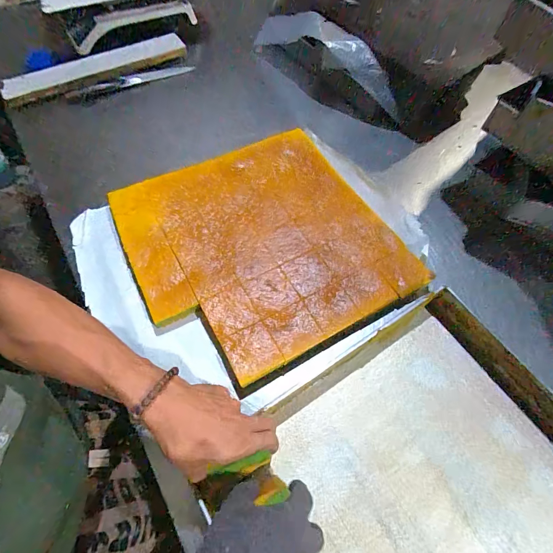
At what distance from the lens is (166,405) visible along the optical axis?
0.309 meters

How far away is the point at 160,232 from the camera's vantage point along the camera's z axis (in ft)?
1.884

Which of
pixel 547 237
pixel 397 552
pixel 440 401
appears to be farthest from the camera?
pixel 547 237

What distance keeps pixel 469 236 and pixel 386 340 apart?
0.261m

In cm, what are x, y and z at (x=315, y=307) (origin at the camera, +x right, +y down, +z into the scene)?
(6.0, 4.9, 51.5)

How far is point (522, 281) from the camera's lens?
1.829 feet

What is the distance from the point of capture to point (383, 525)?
1.334ft

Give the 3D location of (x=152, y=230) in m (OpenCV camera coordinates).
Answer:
(-0.217, -0.080, 0.576)

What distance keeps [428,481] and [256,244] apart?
1.382ft

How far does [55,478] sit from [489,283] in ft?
2.301

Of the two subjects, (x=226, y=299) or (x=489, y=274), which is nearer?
(x=226, y=299)

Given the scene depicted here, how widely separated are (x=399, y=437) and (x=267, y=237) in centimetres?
36.5

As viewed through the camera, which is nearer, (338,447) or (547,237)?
(338,447)

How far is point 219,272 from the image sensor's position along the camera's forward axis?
0.538m

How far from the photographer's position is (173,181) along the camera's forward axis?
0.615 metres

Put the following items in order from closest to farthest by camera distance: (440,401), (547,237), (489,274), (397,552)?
(397,552) → (440,401) → (547,237) → (489,274)

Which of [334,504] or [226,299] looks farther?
[226,299]

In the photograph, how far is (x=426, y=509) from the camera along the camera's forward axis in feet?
1.360

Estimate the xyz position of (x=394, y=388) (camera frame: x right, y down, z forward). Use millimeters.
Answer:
(175, 167, 488)

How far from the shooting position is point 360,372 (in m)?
0.499

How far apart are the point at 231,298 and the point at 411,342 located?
0.290 m

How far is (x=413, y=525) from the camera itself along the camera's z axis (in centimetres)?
40.7

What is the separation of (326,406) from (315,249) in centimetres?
25.0
